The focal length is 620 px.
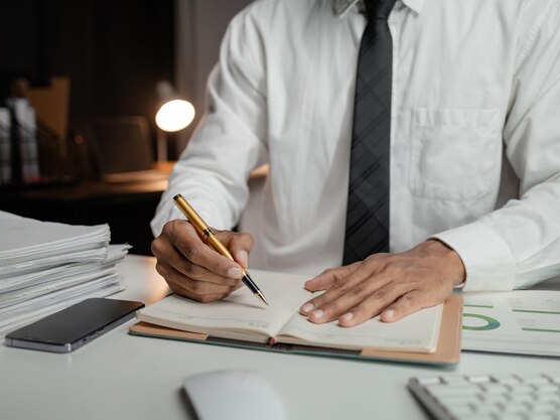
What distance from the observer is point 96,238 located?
821 mm

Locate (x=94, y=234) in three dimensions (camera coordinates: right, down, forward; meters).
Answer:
(-0.24, 0.03, 0.82)

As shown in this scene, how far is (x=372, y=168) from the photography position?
117cm

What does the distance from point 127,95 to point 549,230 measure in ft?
8.09

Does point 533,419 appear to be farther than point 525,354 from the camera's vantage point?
No

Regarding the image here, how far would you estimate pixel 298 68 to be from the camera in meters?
1.32

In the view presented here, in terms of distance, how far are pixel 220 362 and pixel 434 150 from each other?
0.73 metres

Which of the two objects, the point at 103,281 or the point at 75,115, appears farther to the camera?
the point at 75,115

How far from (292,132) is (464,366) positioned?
2.59 ft

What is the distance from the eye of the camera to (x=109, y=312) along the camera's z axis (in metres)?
0.75

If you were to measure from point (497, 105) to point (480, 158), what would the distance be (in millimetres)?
104

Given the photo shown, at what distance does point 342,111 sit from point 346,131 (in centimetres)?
4

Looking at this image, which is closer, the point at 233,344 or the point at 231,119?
the point at 233,344

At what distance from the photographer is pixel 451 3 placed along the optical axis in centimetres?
122

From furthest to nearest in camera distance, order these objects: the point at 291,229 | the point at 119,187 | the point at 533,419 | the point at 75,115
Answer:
the point at 75,115 → the point at 119,187 → the point at 291,229 → the point at 533,419

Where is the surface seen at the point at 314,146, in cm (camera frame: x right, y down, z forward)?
(7, -13, 130)

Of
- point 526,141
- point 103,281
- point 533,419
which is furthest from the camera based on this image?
point 526,141

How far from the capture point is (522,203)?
3.25 feet

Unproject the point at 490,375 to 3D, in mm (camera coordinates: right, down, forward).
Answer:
(183, 144, 544)

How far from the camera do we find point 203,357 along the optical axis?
64 centimetres

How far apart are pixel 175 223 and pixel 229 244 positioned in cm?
9

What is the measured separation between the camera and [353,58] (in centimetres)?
127

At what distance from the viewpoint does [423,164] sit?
1212 millimetres
